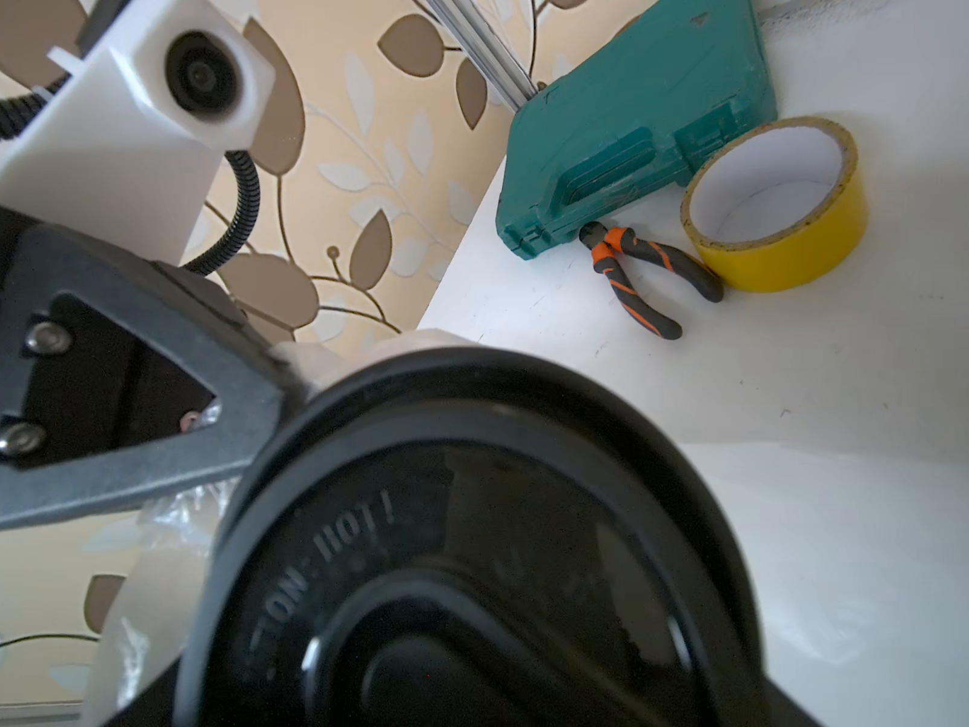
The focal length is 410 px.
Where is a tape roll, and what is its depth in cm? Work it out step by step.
Pixel: (780, 252)
Edges: (744, 135), (816, 278)
Apparent size = sqrt((816 - 744)**2 + (278 - 135)**2) = 160 px
Physical size ~ 10.0 cm
Depth = focal length * physical size / apparent size = 410 * 10.0 / 160 = 25.6 cm
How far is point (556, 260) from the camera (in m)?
0.424
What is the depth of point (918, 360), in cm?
20.6
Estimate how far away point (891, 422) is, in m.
0.205
